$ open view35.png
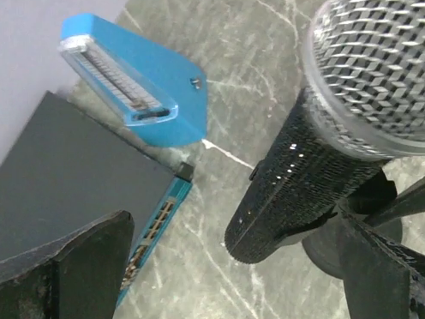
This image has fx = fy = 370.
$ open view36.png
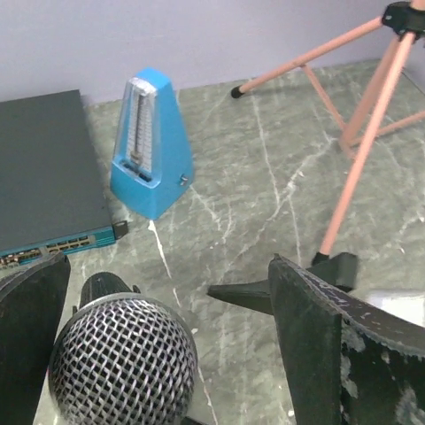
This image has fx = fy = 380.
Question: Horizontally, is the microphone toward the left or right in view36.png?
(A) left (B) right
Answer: (A) left

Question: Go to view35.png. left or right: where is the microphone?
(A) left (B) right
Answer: (B) right

